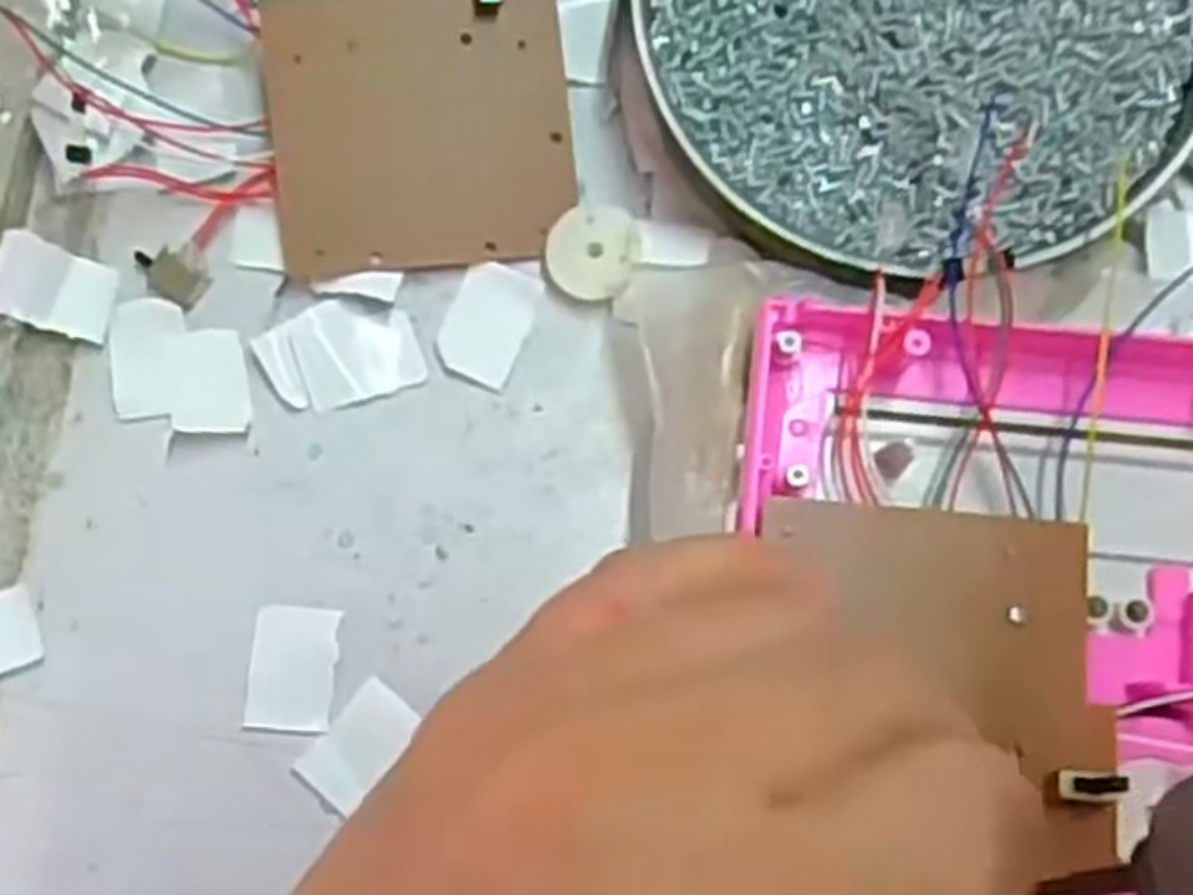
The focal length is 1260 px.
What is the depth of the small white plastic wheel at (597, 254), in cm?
30.6
